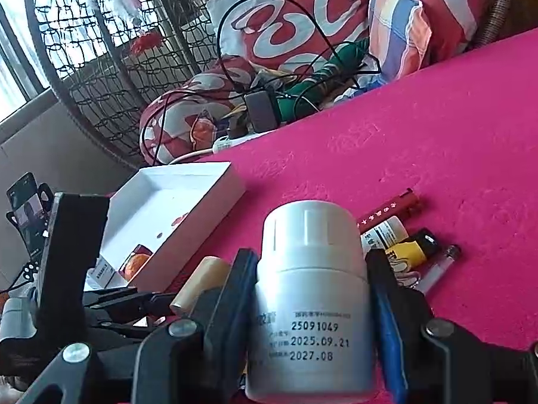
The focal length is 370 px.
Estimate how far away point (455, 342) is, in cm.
6.7
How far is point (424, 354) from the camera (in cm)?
6.8
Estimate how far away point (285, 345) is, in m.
0.077
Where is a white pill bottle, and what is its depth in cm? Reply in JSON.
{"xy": [311, 308], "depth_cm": 8.1}
